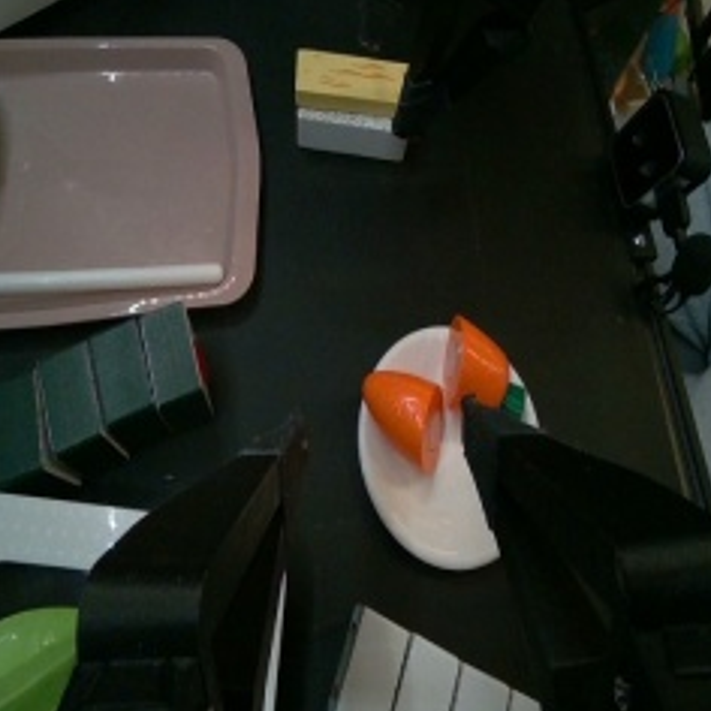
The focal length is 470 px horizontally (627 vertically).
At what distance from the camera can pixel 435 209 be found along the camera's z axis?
0.304 m

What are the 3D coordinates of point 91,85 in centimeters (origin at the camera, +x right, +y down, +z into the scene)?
(-16.7, -12.8, 29.9)

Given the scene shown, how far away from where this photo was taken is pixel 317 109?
0.288 meters

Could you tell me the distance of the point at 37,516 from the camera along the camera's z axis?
0.646 feet

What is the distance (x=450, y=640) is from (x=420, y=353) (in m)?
0.112

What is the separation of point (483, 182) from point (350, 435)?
0.521 feet

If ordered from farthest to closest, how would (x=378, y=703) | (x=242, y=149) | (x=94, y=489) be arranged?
(x=242, y=149) > (x=94, y=489) > (x=378, y=703)

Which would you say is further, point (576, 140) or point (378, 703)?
point (576, 140)

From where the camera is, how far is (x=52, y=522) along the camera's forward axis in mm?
197

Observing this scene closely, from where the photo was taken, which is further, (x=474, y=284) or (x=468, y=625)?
(x=474, y=284)

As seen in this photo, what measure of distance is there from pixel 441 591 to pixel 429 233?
159 mm

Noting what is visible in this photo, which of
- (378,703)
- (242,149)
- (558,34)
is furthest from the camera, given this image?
(558,34)

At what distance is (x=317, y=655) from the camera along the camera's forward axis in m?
0.226

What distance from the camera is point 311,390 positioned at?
0.261 metres

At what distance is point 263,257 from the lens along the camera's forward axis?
11.06 inches

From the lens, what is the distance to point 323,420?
258 mm

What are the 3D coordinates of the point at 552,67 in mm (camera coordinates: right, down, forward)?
(149, -163, 351)

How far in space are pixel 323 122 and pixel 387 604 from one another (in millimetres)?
211

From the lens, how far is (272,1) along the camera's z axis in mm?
338

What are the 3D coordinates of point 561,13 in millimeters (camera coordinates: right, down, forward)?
(164, -204, 369)

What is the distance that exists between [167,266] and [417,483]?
0.526 ft

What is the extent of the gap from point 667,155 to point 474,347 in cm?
16.2
